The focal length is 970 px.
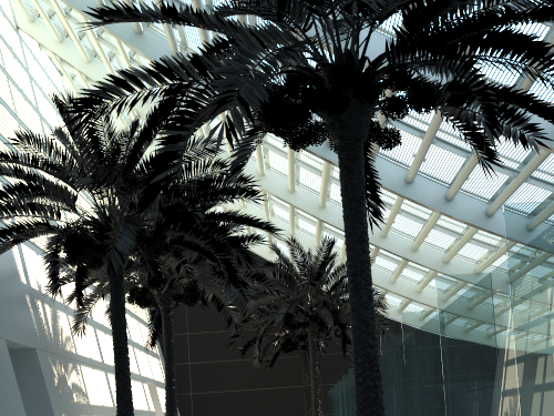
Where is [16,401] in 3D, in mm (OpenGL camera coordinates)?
(-4306, -3200, -16131)

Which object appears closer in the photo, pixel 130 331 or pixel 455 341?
pixel 455 341

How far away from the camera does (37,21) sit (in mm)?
28785

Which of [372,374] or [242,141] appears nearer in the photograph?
[372,374]

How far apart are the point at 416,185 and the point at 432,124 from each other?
4048 mm

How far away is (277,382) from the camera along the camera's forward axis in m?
38.9

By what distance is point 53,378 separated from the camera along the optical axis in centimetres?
1928

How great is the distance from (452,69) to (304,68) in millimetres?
1731

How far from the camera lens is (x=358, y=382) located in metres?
8.95

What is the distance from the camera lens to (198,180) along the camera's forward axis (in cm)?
1459

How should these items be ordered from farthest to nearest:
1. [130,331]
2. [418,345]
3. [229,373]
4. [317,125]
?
[229,373]
[130,331]
[418,345]
[317,125]

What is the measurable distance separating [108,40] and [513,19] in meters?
18.3

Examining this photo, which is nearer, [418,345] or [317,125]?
[317,125]

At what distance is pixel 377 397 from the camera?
350 inches

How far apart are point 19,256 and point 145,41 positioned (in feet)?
18.4

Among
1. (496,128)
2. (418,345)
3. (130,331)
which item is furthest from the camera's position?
(130,331)

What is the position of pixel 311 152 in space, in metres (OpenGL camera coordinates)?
(0.78, 1.18, -21.63)

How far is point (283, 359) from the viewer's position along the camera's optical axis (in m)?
39.1

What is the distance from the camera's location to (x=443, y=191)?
2129 cm

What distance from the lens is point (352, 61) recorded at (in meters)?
9.34

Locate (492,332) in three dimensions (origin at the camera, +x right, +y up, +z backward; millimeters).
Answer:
(1939, -1107, -8524)

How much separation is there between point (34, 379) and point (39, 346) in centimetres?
73

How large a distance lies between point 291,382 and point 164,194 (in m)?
25.8
